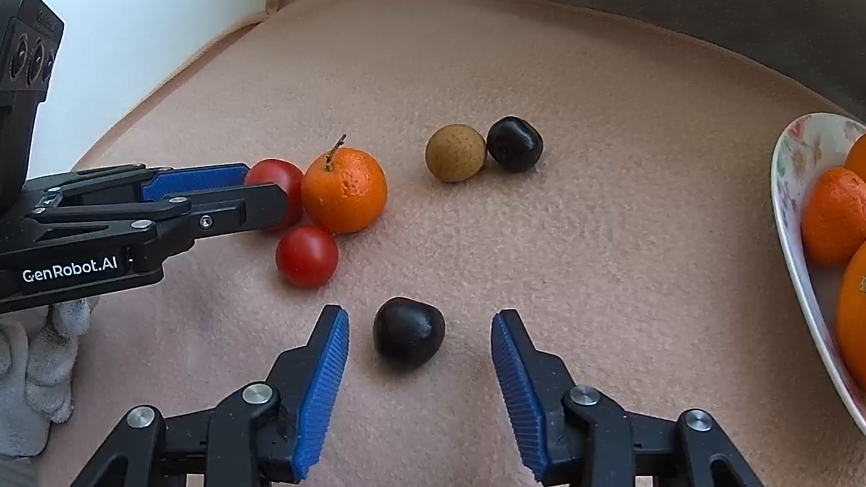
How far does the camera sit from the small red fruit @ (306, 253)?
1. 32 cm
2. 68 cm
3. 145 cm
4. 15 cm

4

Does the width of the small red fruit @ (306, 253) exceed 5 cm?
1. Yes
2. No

2

